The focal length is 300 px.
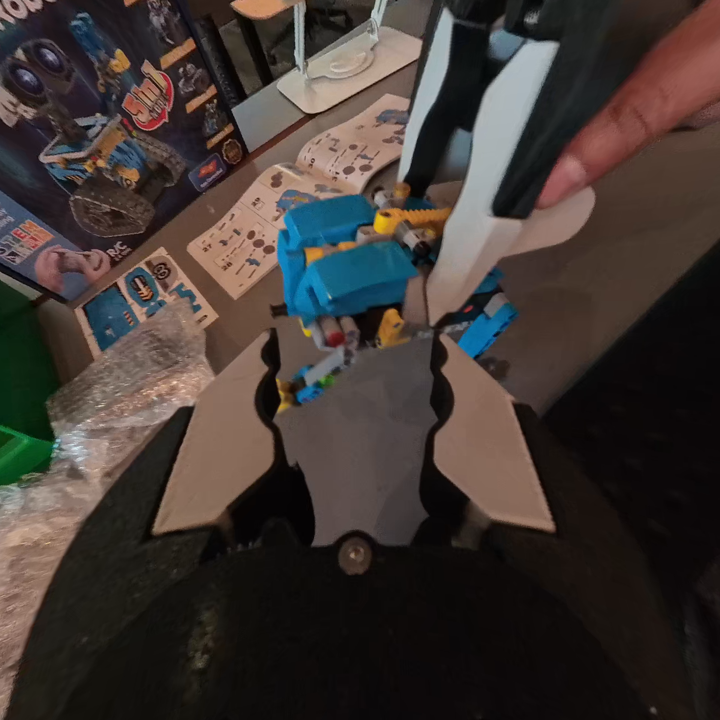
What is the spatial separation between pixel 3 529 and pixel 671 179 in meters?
0.617

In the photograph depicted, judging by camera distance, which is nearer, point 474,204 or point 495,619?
point 495,619

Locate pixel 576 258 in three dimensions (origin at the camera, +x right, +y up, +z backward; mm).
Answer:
(191, 90, -266)

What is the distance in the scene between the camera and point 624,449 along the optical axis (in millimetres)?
179

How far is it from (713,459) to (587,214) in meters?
0.161

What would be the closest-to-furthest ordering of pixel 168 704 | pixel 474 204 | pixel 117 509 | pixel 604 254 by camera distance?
pixel 168 704
pixel 117 509
pixel 474 204
pixel 604 254

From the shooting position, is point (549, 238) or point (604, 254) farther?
point (604, 254)

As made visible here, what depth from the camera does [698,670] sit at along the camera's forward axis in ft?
0.490

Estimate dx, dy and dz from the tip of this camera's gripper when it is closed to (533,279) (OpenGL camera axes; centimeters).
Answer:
(15.2, 5.6, -11.3)

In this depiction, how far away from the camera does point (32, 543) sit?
0.216 meters

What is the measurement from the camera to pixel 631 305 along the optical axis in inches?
9.35

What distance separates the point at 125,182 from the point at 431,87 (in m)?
0.393

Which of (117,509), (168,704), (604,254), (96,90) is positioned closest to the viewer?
(168,704)

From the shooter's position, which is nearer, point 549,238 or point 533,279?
point 549,238

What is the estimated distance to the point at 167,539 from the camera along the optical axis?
0.058 metres

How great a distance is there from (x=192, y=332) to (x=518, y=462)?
0.980ft

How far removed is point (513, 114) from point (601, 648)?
0.122 metres

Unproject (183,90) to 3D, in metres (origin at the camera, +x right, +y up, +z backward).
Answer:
(-0.204, 0.311, -0.349)

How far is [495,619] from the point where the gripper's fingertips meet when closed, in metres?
0.122

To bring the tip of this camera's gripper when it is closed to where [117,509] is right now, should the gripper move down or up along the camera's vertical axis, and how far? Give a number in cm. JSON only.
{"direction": "down", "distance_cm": 4.5}

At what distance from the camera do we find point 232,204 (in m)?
0.407

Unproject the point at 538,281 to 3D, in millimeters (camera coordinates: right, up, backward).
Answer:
(156, 69, -264)

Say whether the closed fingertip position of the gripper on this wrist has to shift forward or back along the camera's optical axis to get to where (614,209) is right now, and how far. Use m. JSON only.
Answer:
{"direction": "forward", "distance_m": 0.127}

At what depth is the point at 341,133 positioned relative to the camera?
1.346 feet

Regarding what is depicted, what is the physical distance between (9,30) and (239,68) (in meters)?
2.689

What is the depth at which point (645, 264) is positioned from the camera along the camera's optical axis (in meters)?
0.250

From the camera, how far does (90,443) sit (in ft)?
0.782
